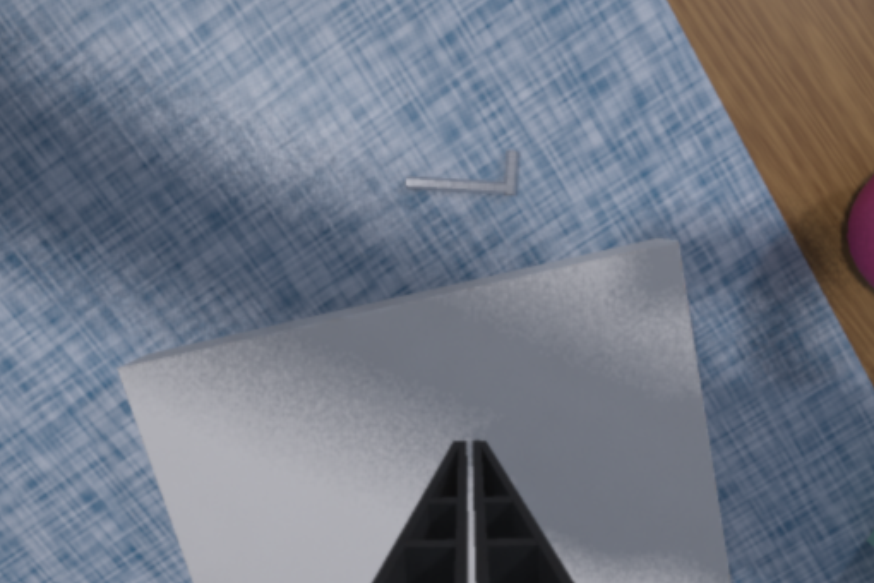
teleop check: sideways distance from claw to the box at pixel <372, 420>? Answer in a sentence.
It comes to 3.4 centimetres left.
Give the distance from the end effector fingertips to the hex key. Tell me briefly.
Approximately 11.5 centimetres.
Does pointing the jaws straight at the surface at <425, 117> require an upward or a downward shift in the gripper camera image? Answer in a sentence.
It's up.
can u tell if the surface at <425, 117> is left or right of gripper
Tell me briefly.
Hmm, left.
